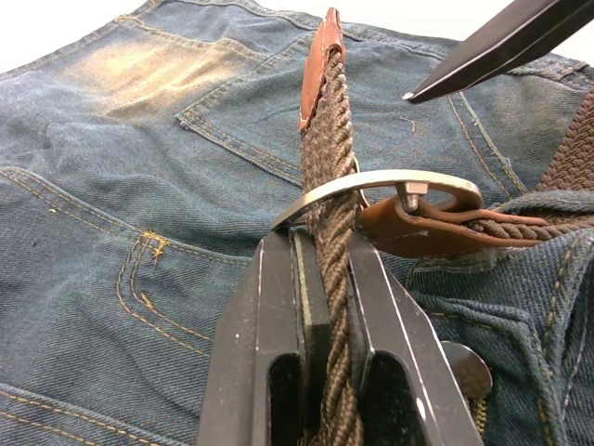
### How much distance separates the camera from the braided belt located at (327, 140)?
0.084 metres

### The braided belt located at (327, 140) from the surface at (285, 45), distance?
0.238 metres

### Give the 3D distance separating the surface at (342, 346) and the surface at (166, 110).
0.241 metres

